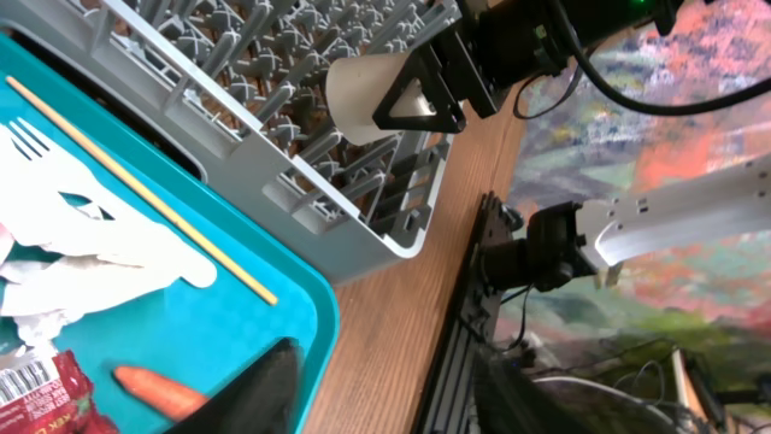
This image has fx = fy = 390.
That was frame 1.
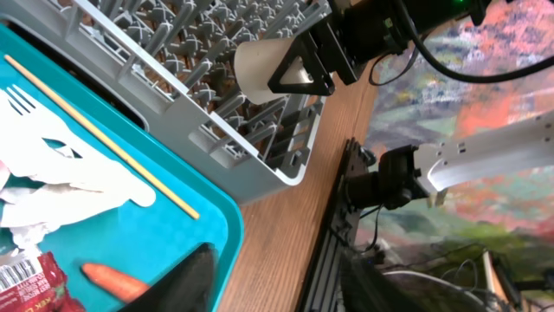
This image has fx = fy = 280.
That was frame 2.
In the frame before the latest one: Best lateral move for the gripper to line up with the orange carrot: left.
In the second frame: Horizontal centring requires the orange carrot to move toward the right.
